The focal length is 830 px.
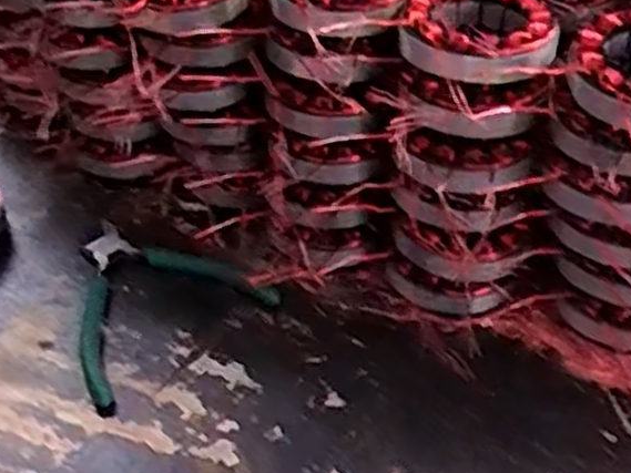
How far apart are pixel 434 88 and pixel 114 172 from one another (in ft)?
0.881

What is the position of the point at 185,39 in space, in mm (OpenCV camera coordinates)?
(-79, -120, 500)

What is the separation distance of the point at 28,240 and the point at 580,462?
403mm

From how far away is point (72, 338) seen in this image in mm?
535

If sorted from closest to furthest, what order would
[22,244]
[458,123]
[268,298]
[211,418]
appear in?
[458,123] → [211,418] → [268,298] → [22,244]

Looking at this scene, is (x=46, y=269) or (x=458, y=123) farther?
(x=46, y=269)

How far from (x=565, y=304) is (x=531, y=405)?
0.068m

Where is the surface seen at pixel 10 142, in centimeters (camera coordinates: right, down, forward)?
(-23.7, -7.4, 64.5)

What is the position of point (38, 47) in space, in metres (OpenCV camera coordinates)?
(-0.181, -0.124, 0.538)

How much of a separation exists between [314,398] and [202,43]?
0.225 m

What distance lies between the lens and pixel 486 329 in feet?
1.733

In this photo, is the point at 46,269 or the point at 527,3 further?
the point at 46,269

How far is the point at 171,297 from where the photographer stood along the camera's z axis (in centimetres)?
55.6

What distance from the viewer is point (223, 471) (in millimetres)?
466

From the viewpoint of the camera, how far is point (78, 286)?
1.857 ft

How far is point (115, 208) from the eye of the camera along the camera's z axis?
610 mm

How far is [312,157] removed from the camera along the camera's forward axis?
51.7 cm

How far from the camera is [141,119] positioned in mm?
594

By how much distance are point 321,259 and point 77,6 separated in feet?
0.755

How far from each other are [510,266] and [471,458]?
0.111 meters

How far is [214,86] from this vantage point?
0.531 metres

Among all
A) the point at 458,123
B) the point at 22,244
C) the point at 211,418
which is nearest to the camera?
the point at 458,123

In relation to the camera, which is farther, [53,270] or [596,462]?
[53,270]
